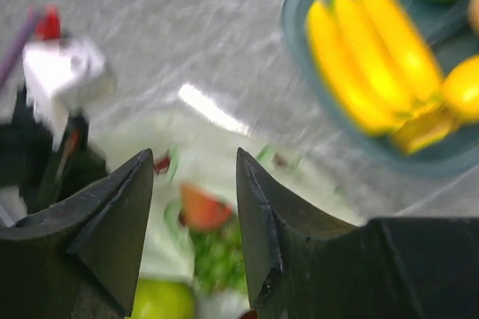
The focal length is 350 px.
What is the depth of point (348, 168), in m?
0.397
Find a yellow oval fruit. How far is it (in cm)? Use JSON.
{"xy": [462, 89], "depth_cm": 34.6}
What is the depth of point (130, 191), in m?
0.106
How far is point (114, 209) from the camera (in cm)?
8.8
